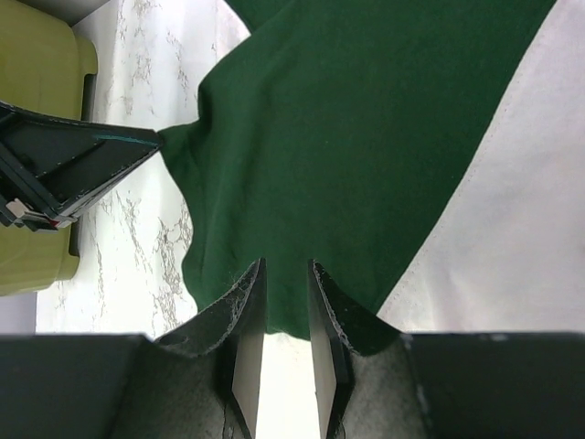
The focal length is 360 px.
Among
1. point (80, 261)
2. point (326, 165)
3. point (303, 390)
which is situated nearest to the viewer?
point (326, 165)

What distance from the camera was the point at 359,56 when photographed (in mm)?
189

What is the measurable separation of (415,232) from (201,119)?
0.179 meters

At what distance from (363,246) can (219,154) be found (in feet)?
0.417

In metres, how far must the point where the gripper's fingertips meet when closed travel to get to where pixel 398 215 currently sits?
0.064

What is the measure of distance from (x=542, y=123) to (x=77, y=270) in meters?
0.530

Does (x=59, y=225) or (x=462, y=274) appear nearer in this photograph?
(x=462, y=274)

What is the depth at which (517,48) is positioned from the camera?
0.132m

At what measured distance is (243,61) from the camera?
0.236 m

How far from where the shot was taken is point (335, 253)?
19.8 centimetres

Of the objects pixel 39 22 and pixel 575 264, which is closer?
pixel 575 264

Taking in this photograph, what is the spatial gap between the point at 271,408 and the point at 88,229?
0.350 meters

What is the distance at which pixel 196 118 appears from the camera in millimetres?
304

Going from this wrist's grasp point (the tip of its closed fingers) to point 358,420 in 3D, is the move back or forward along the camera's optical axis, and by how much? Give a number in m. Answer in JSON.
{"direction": "back", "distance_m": 0.086}

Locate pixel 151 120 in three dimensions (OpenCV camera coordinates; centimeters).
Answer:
(-13.9, -10.0, 35.5)

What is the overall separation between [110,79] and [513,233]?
0.444 meters

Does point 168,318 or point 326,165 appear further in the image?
point 168,318

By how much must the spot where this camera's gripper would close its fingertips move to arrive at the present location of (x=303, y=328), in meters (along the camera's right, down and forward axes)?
(0.010, 0.043, 0.060)

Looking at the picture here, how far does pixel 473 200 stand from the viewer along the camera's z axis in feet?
0.531

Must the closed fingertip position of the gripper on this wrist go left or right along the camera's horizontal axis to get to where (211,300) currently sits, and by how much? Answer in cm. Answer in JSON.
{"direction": "left", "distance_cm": 5.5}

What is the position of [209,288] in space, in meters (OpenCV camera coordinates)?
(-0.058, 0.049, 0.255)

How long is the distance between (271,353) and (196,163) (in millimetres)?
152

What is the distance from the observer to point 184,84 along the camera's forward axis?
0.317 metres

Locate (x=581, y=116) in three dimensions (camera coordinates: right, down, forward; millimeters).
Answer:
(113, -40, 137)

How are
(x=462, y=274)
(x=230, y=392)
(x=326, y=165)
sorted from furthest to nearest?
(x=326, y=165) → (x=462, y=274) → (x=230, y=392)

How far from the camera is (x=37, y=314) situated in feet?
1.973

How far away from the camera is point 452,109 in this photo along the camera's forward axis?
0.152 meters
